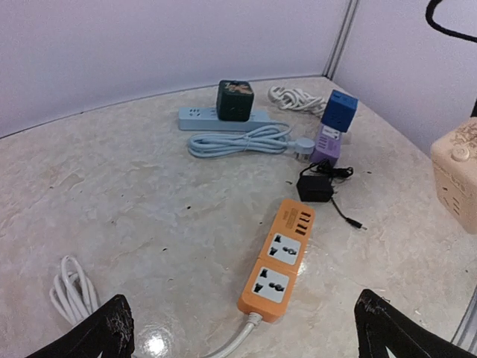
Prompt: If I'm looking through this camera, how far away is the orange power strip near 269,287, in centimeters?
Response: 26.1

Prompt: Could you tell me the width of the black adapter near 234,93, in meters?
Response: 0.061

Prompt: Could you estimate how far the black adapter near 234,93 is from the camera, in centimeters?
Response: 43.1

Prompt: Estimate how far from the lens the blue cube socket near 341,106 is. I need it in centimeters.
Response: 47.4

